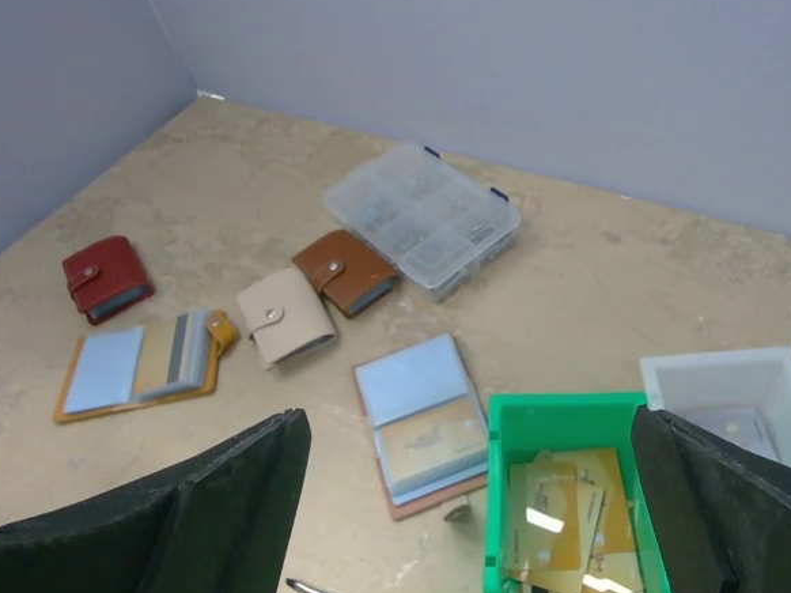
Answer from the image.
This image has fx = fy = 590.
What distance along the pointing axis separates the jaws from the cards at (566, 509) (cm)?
11.2 centimeters

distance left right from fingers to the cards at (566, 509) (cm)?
7.0 centimeters to the right

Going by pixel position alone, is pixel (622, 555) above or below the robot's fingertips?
below

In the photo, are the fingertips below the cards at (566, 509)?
no

